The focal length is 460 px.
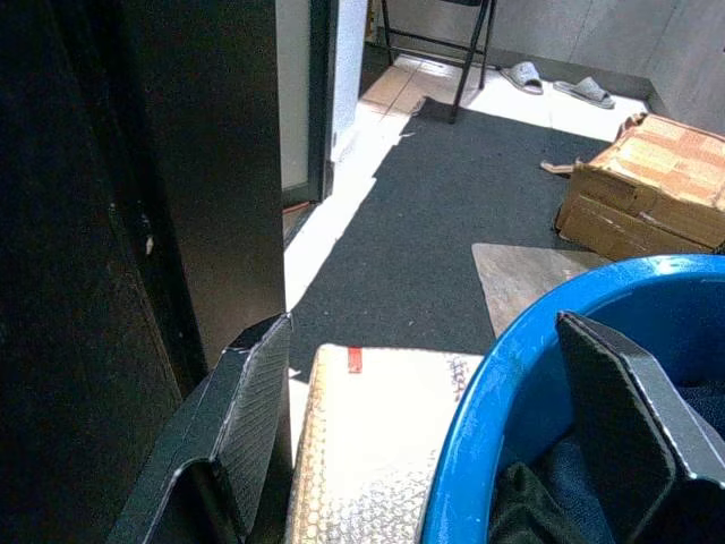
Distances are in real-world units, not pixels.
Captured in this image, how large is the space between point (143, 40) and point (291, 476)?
1.362 feet

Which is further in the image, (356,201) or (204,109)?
(356,201)

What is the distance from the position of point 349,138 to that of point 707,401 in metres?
1.056

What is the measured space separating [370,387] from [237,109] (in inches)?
13.79

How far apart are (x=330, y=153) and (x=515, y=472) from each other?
904 mm

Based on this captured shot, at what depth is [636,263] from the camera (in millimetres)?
186

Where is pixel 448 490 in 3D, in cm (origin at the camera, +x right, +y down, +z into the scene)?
(2.0, 5.2, 11.1)

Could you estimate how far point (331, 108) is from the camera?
0.973 meters

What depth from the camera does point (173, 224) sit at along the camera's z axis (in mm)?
160

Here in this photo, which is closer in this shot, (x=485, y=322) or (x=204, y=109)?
(x=204, y=109)

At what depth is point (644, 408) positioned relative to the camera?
0.074 meters

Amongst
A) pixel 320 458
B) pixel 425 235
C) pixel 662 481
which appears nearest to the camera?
pixel 662 481

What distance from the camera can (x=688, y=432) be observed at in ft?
0.226

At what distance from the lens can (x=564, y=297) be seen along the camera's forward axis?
0.539 feet

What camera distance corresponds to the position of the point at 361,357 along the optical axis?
1.650ft

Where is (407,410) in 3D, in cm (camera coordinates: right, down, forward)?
(4.0, 13.9, 46.6)

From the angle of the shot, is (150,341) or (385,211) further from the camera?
(385,211)

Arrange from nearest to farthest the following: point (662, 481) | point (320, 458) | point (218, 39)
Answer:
1. point (662, 481)
2. point (218, 39)
3. point (320, 458)

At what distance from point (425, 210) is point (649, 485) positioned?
3.476ft

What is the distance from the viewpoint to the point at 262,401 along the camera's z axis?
3.51 inches

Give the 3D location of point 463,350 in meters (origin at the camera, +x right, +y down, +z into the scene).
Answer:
(0.166, 0.135, 0.795)

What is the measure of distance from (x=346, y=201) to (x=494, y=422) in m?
1.003

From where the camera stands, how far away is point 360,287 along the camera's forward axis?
0.887 metres
